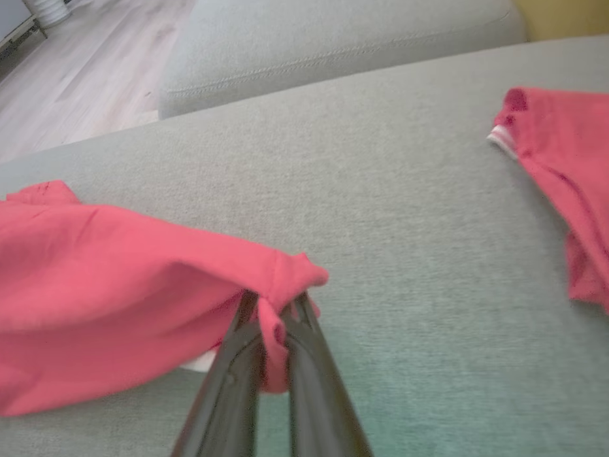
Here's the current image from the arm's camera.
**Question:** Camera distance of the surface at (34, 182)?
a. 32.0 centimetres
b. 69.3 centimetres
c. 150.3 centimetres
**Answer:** a.

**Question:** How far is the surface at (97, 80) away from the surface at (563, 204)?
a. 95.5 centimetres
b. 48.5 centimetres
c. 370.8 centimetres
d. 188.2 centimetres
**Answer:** d.

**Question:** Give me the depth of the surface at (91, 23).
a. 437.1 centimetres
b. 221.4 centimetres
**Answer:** b.

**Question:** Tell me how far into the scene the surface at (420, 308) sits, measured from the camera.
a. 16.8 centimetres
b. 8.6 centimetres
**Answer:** a.

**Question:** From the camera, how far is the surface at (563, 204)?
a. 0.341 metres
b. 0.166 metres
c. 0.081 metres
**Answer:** b.

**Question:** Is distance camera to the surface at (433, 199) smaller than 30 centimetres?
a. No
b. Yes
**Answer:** b.

